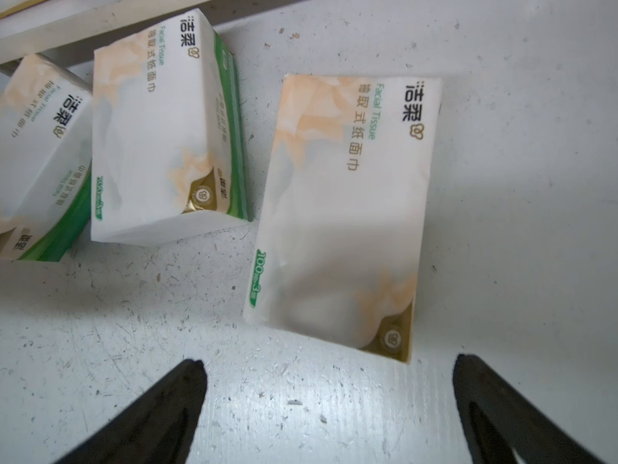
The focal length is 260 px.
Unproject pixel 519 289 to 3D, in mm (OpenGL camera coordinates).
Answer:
(132, -33, -156)

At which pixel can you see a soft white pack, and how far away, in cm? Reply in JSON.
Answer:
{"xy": [345, 208], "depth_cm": 13.7}

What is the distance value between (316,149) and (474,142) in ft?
0.379

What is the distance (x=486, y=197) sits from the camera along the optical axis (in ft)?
0.551

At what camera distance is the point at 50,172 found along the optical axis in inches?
7.89

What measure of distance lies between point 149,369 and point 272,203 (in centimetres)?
17.1

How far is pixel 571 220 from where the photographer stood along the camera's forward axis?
0.154 m

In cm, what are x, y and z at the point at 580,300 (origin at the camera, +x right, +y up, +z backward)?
(16.3, -3.8, -14.8)

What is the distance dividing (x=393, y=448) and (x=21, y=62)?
38.2cm

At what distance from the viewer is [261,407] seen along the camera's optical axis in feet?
0.616

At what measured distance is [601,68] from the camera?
0.526 feet

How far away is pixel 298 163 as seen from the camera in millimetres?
148

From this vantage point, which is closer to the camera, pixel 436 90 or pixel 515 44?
pixel 436 90

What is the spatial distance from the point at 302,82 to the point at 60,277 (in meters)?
0.274

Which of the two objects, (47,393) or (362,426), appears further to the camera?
(47,393)

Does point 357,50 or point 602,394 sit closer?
point 602,394

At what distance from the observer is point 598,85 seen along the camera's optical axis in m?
0.160

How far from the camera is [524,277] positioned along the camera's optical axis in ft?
0.514
